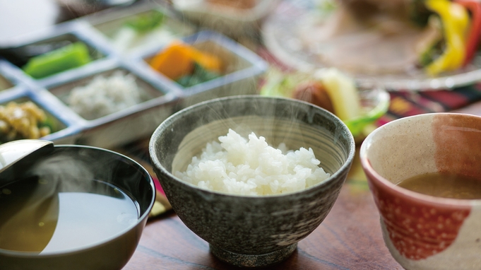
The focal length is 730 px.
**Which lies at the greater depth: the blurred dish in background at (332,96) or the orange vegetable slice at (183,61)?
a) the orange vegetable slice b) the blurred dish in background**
a)

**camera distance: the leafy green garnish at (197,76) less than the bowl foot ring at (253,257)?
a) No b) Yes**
a)

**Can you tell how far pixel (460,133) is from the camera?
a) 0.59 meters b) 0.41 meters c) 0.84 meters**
b)

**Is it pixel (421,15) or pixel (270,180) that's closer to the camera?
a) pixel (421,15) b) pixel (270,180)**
b)

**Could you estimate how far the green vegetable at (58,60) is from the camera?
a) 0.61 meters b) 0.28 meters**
a)

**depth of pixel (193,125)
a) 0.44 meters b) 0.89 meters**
a)

